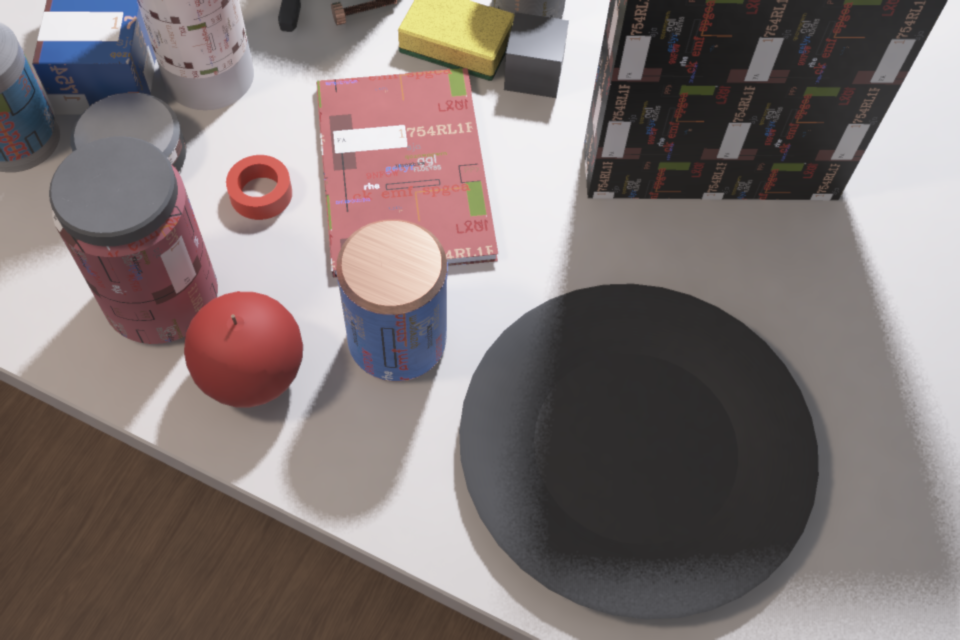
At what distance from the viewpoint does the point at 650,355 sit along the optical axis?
0.823 m

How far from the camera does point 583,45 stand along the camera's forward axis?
974 mm

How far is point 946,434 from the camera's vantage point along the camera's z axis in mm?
804

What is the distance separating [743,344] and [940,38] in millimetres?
388

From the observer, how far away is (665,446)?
788 millimetres

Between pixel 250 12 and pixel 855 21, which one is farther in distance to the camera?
pixel 250 12

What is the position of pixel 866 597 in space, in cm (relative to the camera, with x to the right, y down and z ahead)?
(26.1, 18.7, 74.4)

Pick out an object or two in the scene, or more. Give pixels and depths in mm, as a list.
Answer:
- bolt (356, 9): 971 mm
- book (406, 160): 894 mm

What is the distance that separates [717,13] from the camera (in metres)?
0.713

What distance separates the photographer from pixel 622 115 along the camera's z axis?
0.803 meters

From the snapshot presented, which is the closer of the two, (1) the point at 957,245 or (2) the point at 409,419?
(2) the point at 409,419

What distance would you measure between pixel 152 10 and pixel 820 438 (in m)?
0.589

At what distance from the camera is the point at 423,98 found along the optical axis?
0.925 m

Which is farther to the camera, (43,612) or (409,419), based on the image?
(43,612)

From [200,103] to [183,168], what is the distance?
0.062 m

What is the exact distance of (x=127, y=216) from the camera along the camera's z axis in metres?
0.698

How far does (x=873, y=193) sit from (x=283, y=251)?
18.96 inches

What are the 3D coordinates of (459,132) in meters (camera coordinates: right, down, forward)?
(-0.017, -0.155, 0.909)
